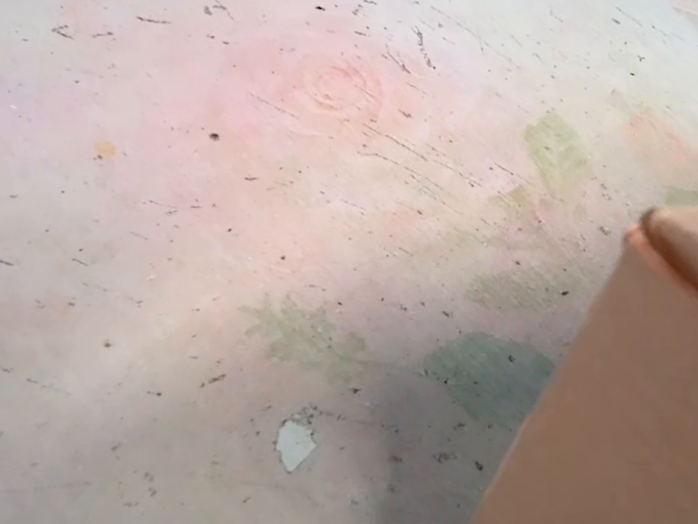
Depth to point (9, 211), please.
7.8 in.
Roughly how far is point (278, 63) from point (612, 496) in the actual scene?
8.5 in.
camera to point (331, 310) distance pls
7.8 in.
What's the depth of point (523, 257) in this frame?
9.0 in.
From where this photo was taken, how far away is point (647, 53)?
13.7 in.
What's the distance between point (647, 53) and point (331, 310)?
10.1 in.
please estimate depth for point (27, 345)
6.9 in.
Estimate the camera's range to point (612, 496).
3.4 in.
